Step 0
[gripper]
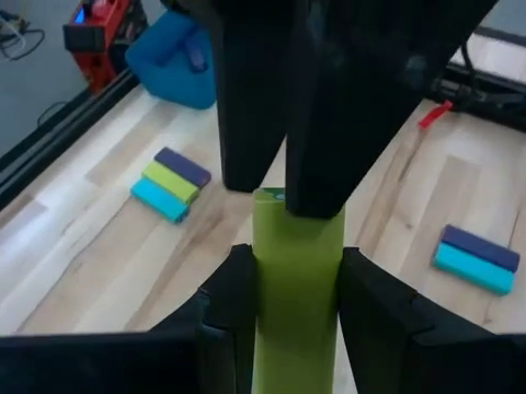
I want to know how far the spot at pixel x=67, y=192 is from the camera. 449 millimetres
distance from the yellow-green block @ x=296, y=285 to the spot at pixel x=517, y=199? 432 millimetres
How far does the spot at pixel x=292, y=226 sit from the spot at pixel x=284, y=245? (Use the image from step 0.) 5 millimetres
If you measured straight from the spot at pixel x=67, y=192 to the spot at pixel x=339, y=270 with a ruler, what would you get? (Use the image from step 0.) 445 millimetres
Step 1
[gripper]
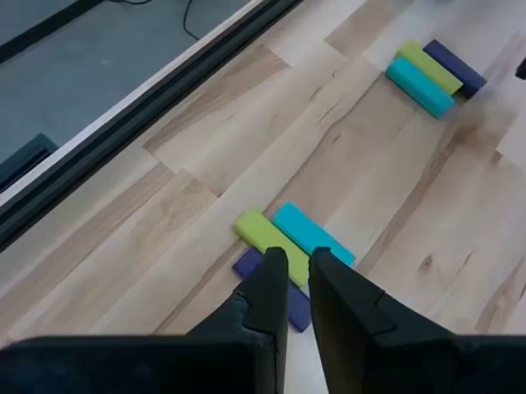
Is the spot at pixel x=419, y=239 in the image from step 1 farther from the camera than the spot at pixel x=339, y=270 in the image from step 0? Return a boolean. true
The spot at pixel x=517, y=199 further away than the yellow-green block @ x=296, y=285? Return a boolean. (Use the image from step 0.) true
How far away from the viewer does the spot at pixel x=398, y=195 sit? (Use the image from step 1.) 338 millimetres
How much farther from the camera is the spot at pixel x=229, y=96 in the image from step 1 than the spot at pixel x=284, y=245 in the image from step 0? 267 millimetres
